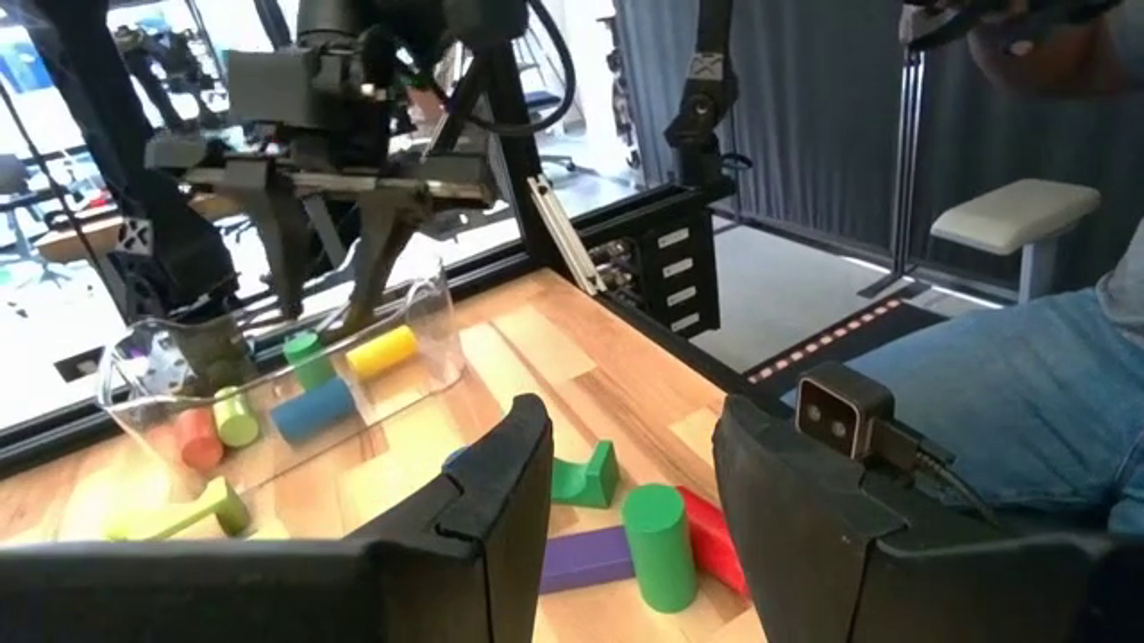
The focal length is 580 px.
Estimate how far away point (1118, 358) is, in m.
0.565
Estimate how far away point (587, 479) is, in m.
0.342
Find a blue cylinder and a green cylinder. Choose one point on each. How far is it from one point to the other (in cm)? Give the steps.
Blue cylinder: pixel (319, 408), depth ≈ 45.0 cm
Green cylinder: pixel (653, 509), depth ≈ 26.4 cm
Gap across the image ≈ 23.7 cm
Depth gap = 45.0 − 26.4 = 18.6 cm
Distance = √(gap across the image² + depth gap²) = √(23.7² + 18.6²) = 30.1 cm
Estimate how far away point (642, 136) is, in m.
3.188
